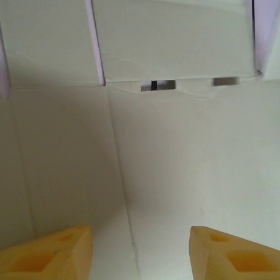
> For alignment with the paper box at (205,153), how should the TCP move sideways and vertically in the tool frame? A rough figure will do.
Shift it 40mm right and 5mm up.
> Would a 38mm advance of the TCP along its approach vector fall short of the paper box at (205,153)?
yes
